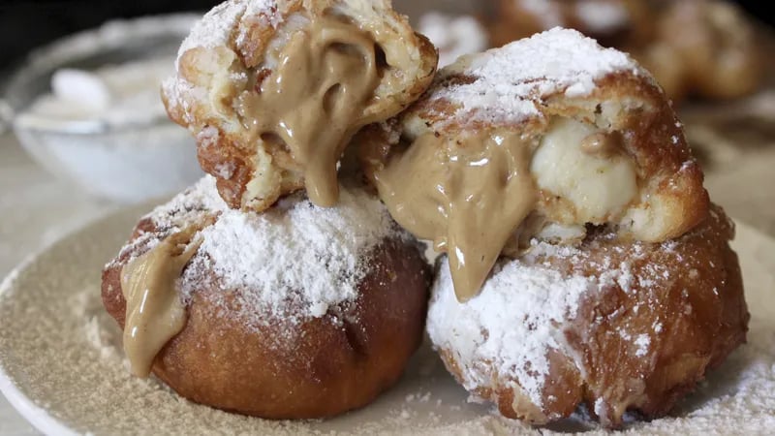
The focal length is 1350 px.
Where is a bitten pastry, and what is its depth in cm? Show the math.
Pixel: (534, 154)
Edge pixels: (365, 166), (685, 142)
Span in pixels = √((685 − 365)² + (166 − 142)²) = 321 px
True span ≈ 7.5 cm
Depth = focal length × true span ÷ span in pixels = 1350 × 7.5 ÷ 321 = 31.5 cm
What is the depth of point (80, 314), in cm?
36.6
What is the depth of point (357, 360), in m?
0.32
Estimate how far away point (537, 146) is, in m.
0.31
